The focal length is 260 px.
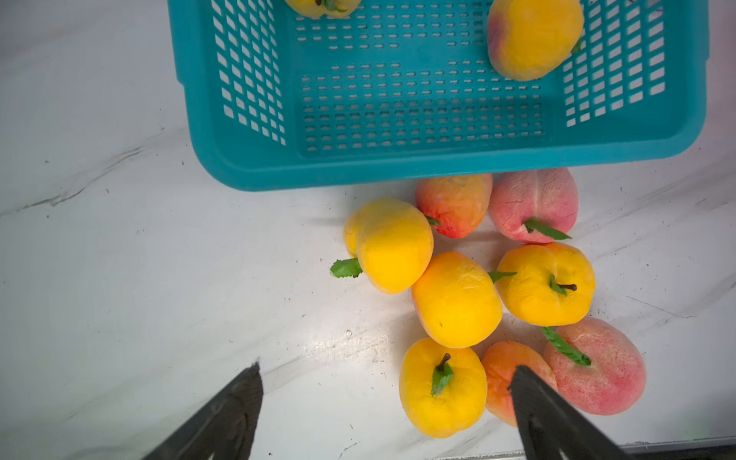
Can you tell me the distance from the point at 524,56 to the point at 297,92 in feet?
0.675

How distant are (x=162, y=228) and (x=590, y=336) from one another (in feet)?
1.364

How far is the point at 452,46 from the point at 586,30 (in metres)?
0.122

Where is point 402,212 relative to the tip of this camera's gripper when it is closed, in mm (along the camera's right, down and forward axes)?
(19, -63, 106)

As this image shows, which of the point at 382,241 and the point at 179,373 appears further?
the point at 179,373

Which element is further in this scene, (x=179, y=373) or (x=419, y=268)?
(x=179, y=373)

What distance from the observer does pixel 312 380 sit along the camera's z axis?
267 millimetres

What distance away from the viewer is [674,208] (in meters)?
0.299

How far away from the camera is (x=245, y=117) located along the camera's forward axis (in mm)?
187

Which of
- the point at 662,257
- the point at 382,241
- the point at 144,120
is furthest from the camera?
the point at 662,257

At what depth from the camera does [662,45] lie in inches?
7.75

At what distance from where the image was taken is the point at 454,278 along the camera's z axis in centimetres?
20.7

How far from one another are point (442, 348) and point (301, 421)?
0.167 m

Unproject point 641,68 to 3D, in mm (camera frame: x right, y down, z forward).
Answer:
(214, -124, 210)

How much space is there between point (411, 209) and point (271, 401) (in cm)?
23.3

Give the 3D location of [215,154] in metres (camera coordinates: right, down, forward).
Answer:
(-0.097, -0.042, 0.154)

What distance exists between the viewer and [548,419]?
7.1 cm

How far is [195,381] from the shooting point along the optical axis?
25.7cm

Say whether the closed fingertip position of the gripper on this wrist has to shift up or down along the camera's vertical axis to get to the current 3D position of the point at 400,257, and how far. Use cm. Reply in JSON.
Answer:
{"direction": "up", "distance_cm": 3.2}

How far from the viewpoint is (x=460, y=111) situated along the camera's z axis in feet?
0.881

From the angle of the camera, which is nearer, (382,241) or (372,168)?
(372,168)

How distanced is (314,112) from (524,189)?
20.5 centimetres

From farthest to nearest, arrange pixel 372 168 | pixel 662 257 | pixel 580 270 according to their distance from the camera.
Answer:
1. pixel 662 257
2. pixel 580 270
3. pixel 372 168

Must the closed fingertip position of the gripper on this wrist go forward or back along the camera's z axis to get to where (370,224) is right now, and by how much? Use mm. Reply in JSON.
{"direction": "forward", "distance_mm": 102}

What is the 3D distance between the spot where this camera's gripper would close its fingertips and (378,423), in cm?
23.0

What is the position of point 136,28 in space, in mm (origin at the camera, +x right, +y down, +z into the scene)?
(-225, -176, 240)

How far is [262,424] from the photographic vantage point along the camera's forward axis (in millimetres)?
264
